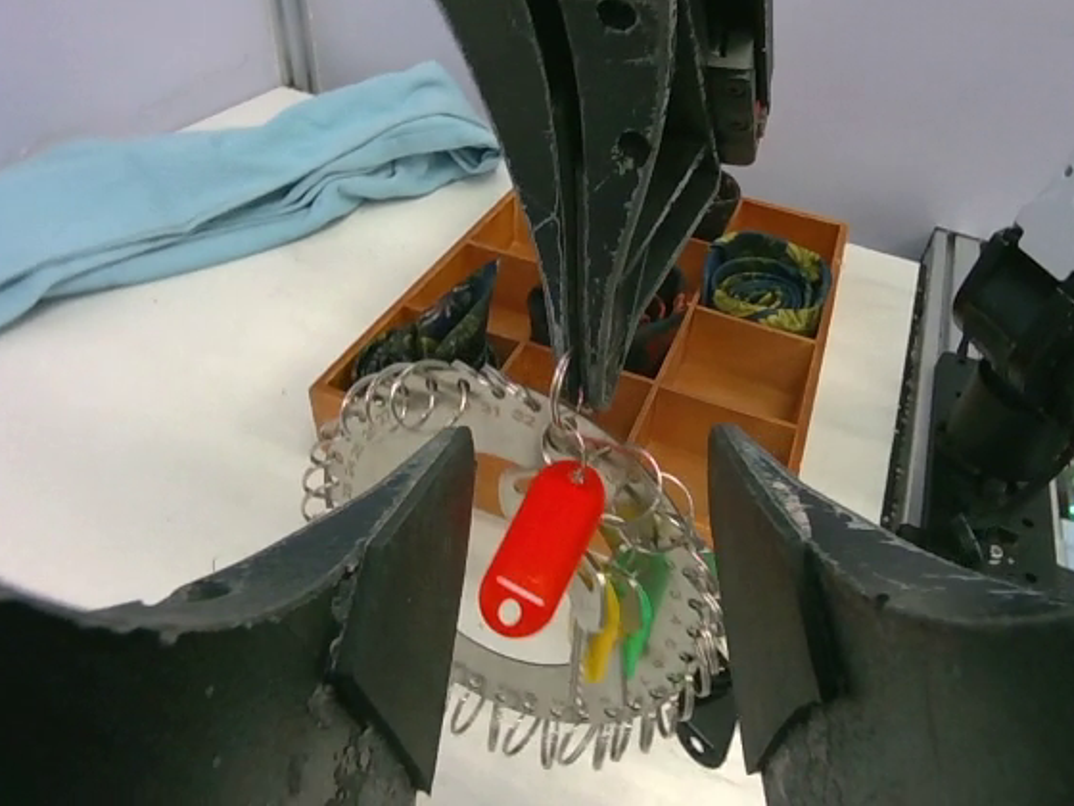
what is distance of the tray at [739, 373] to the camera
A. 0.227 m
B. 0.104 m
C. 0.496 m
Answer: C.
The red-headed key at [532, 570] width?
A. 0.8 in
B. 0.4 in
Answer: A.
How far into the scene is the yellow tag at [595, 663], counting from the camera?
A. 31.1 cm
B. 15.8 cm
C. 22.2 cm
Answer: C.
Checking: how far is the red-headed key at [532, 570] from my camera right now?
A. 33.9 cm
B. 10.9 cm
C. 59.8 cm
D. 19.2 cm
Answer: D.
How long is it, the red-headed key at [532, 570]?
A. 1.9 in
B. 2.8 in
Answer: A.
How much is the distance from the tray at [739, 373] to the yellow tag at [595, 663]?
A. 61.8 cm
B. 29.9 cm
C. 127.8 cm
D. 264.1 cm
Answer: B.
